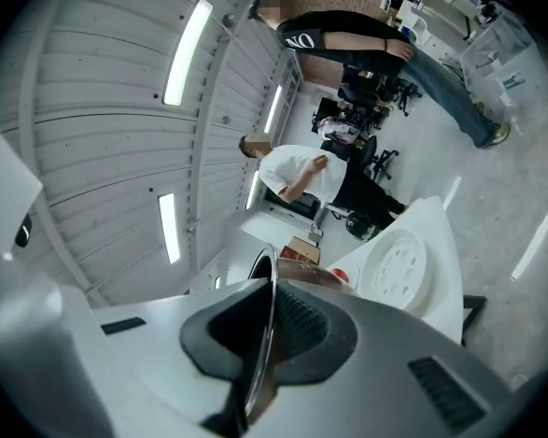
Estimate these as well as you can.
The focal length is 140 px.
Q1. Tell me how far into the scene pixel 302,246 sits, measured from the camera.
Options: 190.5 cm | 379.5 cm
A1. 379.5 cm

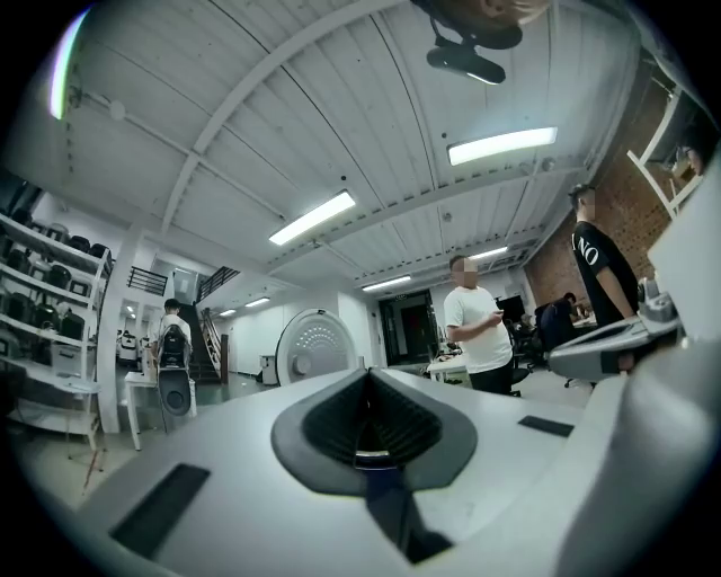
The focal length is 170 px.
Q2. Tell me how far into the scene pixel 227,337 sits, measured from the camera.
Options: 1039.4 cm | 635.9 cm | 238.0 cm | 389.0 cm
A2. 389.0 cm

